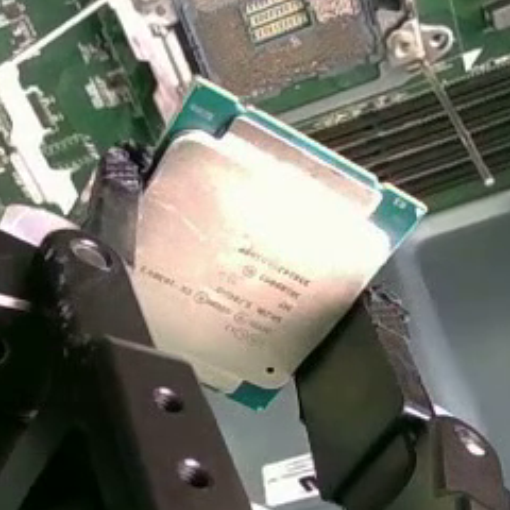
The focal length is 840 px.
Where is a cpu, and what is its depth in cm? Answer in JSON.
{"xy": [266, 253], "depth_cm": 14.4}
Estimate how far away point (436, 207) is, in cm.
31.2
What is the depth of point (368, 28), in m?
0.271
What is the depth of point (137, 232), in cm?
14.2
